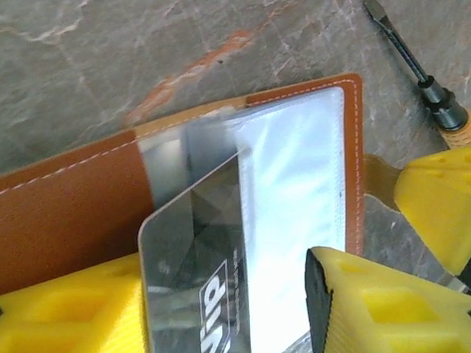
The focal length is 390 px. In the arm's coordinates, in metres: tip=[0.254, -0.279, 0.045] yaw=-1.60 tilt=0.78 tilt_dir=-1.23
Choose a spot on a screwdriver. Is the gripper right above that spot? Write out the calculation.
Screwdriver: pixel (460, 128)
Spot straight below the gripper: (214, 257)
Gap right in the picture: about 0.188 m
Gap up in the picture: about 0.003 m
Picture right, in the arm's axes = (cos(yaw), sin(yaw)) = (cos(-1.60), sin(-1.60)) = (-0.029, -1.000)
Picture up, in the arm's axes = (-sin(yaw), cos(yaw)) = (1.000, -0.029)
Move = gap right * picture right + gap up * picture up = 0.188 * (-0.029, -1.000) + 0.003 * (1.000, -0.029) = (-0.002, -0.188) m
Goal = tip + move = (0.254, -0.279) + (-0.002, -0.188) = (0.252, -0.467) m
Distance to move = sqrt((-0.002)^2 + (-0.188)^2) = 0.188 m
Lined up (within 0.02 m)? 0.188 >= 0.02, so no
